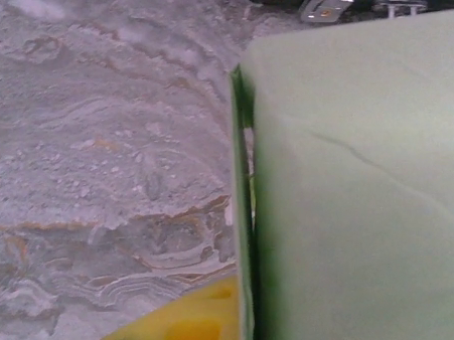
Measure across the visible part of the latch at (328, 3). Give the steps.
Physical span ≈ 2.8 cm
Endpoints: (304, 3), (352, 3)
Span in pixels = 352 - 304 = 48 px
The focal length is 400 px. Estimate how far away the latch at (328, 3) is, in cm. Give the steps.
Depth = focal length × physical span / span in pixels = 400 × 2.8 / 48 = 23.3 cm
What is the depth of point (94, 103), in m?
0.247
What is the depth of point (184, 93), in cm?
25.6
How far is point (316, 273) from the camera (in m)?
0.062
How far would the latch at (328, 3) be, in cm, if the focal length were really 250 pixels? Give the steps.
Depth = focal length × physical span / span in pixels = 250 × 2.8 / 48 = 14.6 cm
